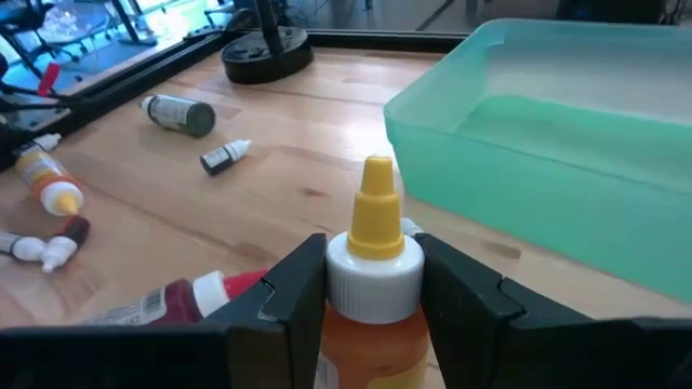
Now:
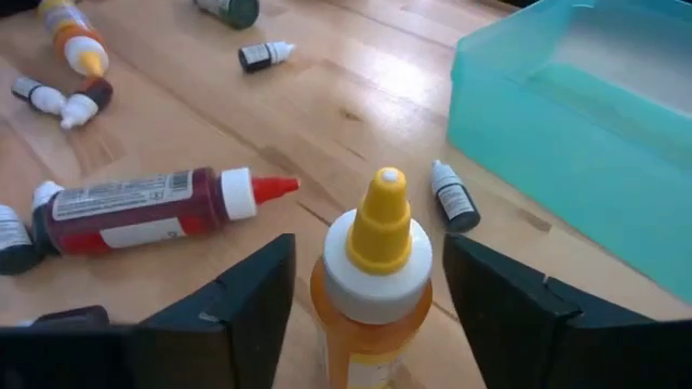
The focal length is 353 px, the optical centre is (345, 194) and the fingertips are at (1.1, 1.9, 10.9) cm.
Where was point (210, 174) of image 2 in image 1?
[182, 286]
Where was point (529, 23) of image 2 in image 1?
[449, 71]
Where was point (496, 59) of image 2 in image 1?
[430, 111]
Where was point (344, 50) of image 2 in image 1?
[298, 132]
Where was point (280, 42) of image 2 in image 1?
[237, 141]
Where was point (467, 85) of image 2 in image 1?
[404, 144]
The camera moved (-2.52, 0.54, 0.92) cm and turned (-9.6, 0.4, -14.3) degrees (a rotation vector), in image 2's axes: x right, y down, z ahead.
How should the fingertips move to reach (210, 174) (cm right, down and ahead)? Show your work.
Same point in image 1: (182, 286)
Lens distortion: small
With the camera's turn undone = (182, 286) rotated by (9.6, -0.4, 14.3) degrees = (172, 184)
Shift in x = 172 - 210 = -38 px
Pixels from centre = 172 - 345 = -173 px
Depth = (focal length · move right - pixels from centre · move ahead) / shift = (353 · (-2.52) - (-173) · 0.92) / (-38) = (-889.56 - (-159.16)) / (-38) = -730.4 / (-38) = 19.2 cm
Right of the camera = (x - centre x) · depth / focal length = (210 - 345) · 19.2 / 353 = -7.3 cm
Down from the camera = (y - centre y) · depth / focal length = (174 - 194) · 19.2 / 353 = -1.1 cm
Offset = (right, down, depth) - fingertips = (-7.3, -1.1, 19.2) - (1.1, 1.9, 10.9) = (-8.4, -3.0, 8.3) cm
Between the fingers? no
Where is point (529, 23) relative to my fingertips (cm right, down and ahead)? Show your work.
Same point in image 1: (449, 71)
Lens distortion: small
With the camera's turn undone = (449, 71) rotated by (9.6, -0.4, 14.3) degrees = (490, 33)
Shift in x = 490 - 529 = -39 px
Pixels from centre = 490 - 345 = 145 px
Depth = (focal length · move right - pixels from centre · move ahead) / shift = (353 · (-2.52) - 145 · 0.92) / (-39) = (-889.56 - 133.4) / (-39) = -1022.96 / (-39) = 26.2 cm
Right of the camera ≈ 13.9 cm
Down from the camera ≈ -12.9 cm
Offset = (right, down, depth) - fingertips = (13.9, -12.9, 26.2) - (1.1, 1.9, 10.9) = (12.8, -14.8, 15.3) cm
Between the fingers? no
